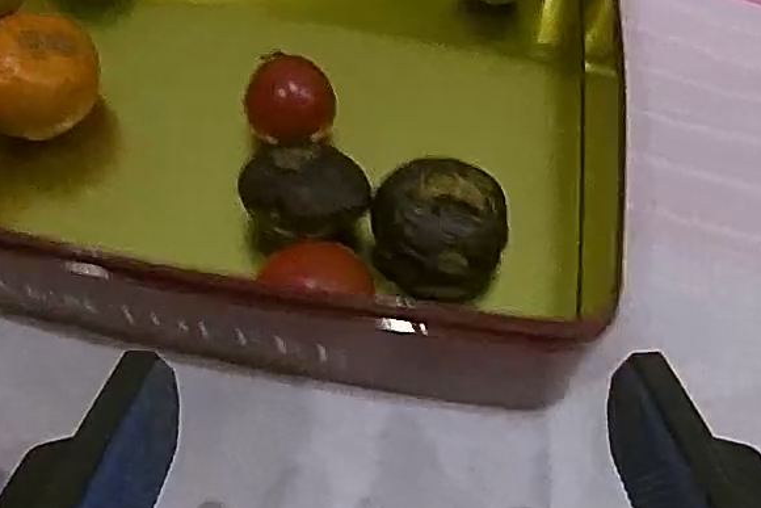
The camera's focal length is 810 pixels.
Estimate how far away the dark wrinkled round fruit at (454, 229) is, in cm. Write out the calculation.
Physical size ≈ 3.6 cm
Opposite edges: (373, 229), (507, 229)
Size in the image = 507 - 373 = 134 px
Depth = focal length · physical size / size in the image = 810 · 3.6 / 134 = 21.8 cm
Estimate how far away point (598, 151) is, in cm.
23.0
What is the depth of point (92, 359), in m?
0.208
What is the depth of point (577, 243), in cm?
24.0
